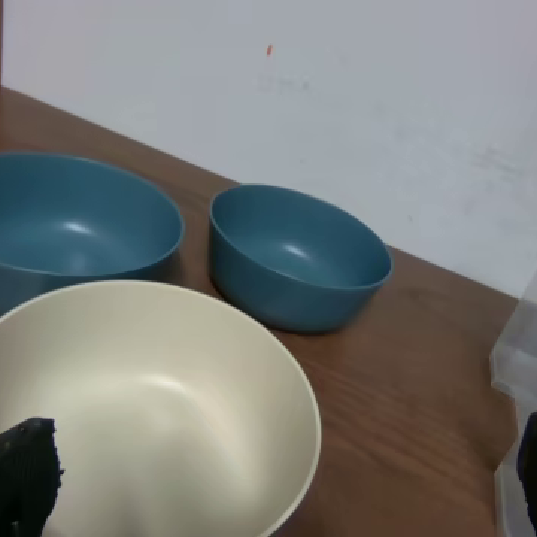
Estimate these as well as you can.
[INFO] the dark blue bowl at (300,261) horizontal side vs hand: right
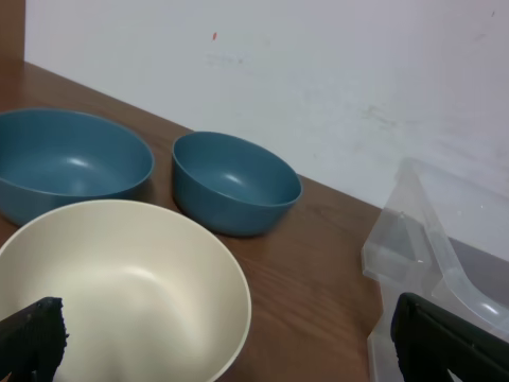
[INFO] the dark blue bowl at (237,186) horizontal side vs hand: right
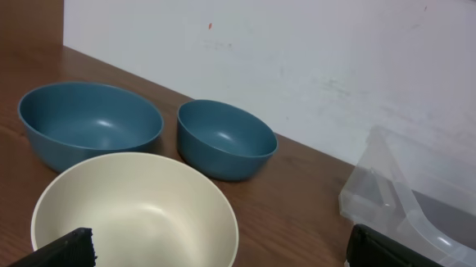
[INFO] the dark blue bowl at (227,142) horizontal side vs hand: right
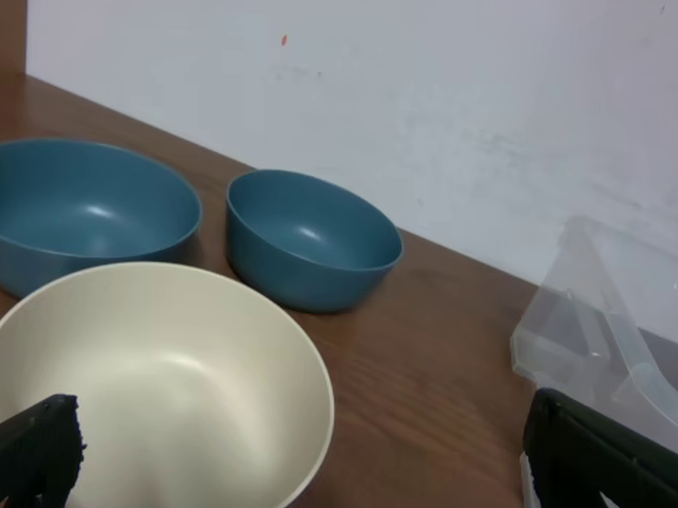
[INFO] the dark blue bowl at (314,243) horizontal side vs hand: right
